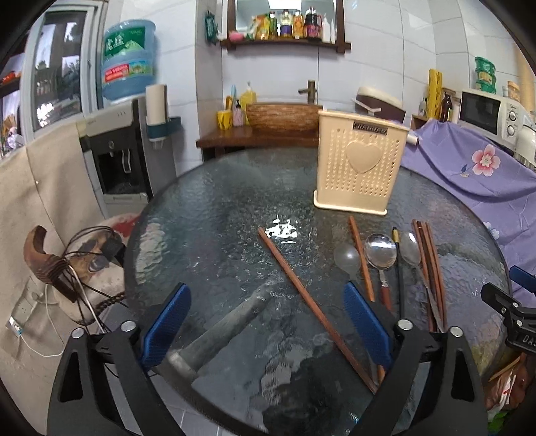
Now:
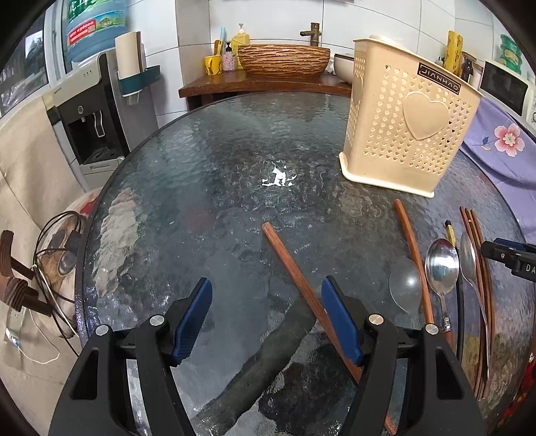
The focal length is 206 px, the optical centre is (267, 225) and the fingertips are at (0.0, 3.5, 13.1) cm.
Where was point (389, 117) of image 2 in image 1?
[338, 161]
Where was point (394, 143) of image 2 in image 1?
[345, 178]
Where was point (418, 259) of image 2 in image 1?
[360, 247]
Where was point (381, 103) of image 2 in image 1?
[331, 153]
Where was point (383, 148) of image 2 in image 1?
[338, 182]
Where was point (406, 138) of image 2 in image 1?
[353, 173]
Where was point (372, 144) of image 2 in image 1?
[329, 180]
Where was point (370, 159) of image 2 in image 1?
[329, 191]
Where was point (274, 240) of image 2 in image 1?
[265, 238]
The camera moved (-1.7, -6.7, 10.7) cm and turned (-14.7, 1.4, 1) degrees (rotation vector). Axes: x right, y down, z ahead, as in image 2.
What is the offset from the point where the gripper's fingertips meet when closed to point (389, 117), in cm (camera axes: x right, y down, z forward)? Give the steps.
Match in image 1: (338, 161)
Lens distortion: too large to triangulate
Depth ~ 14.7 cm
Right of the camera ~ 11.3 cm
Down from the camera ~ -10.0 cm
From the fingertips = (right, down, depth) - fingertips = (11.3, -10.0, 14.7) - (0.0, 3.5, 13.1) = (11.3, -13.5, 1.6) cm
Between the fingers? no
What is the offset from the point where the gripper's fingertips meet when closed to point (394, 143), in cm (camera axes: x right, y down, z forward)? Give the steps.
Match in image 1: (345, 178)
Lens distortion: too large to triangulate
Depth ~ 16.8 cm
Right of the camera ~ 12.9 cm
Down from the camera ~ -8.4 cm
From the fingertips = (right, down, depth) - fingertips = (12.9, -8.4, 16.8) - (0.0, 3.5, 13.1) = (12.9, -11.9, 3.7) cm
Between the fingers? no
